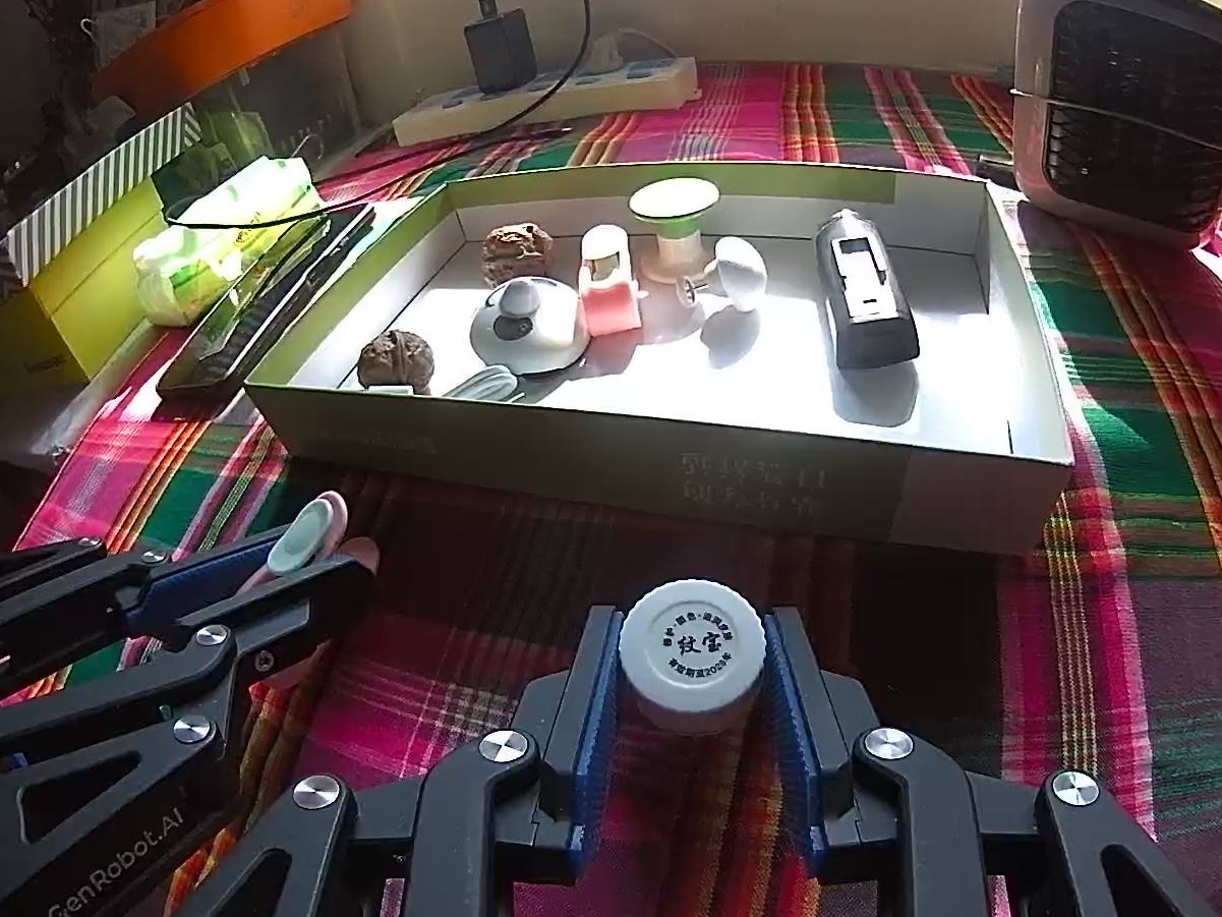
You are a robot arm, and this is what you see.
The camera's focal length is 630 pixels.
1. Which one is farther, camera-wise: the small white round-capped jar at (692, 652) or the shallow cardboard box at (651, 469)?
the shallow cardboard box
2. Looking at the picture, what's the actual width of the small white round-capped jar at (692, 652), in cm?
2.6cm
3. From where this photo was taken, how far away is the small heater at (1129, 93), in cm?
18.4cm
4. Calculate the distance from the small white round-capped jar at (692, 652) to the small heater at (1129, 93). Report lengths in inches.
11.2in
